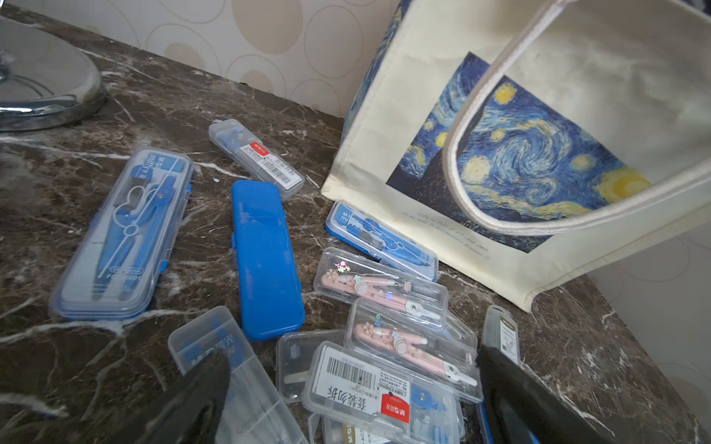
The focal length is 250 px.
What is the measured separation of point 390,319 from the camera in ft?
0.76

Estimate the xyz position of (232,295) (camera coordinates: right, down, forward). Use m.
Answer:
(-0.106, 0.061, 0.219)

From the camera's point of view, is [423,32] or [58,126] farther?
[58,126]

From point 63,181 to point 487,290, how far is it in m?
0.50

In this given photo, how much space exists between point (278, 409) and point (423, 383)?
11.5cm

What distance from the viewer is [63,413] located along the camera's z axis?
141 millimetres

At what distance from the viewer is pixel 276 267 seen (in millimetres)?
232

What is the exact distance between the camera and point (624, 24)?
0.523 ft

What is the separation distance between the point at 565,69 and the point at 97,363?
0.39 meters

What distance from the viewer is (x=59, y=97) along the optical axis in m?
0.24

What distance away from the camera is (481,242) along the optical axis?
33.8cm

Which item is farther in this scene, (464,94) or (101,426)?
(464,94)

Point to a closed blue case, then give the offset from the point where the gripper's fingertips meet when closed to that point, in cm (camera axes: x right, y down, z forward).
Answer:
(266, 258), offset (-8.1, -1.8, 13.8)

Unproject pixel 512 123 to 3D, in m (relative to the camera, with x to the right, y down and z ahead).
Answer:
(0.157, -0.091, 0.245)

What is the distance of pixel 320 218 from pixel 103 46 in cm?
35.7

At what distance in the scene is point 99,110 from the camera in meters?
0.27

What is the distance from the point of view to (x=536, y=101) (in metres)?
0.23
